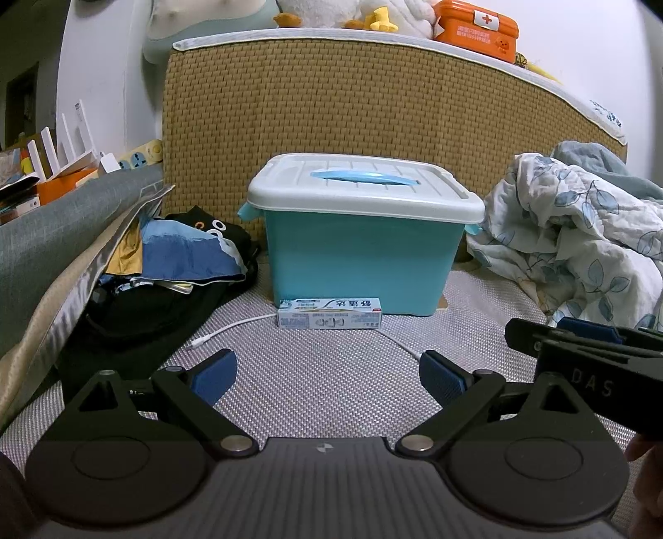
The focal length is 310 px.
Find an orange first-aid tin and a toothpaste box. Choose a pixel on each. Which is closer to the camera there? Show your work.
Orange first-aid tin: at (473, 36), depth ≈ 45.9 cm
Toothpaste box: at (330, 313), depth ≈ 35.6 cm
Comparison: 35.6 < 45.9
Answer: toothpaste box
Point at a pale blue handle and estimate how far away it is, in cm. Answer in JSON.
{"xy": [362, 176], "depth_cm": 36.3}
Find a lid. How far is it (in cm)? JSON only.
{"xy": [295, 182], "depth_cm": 31.4}
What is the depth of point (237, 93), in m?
0.480
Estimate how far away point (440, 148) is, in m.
0.526
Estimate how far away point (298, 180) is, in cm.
32.6
